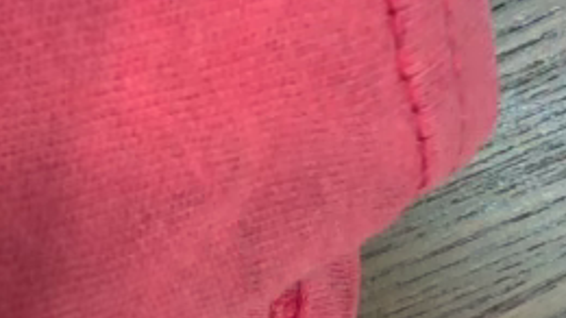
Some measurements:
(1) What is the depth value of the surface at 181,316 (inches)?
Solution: ~3.2in
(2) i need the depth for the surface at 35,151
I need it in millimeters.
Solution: ~69mm
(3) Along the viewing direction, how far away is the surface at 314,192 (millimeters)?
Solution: ~82mm
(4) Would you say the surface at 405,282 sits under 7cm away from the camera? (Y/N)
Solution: N
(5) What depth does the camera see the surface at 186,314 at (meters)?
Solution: ~0.082m
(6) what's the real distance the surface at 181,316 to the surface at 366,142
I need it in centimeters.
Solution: ~2.9cm
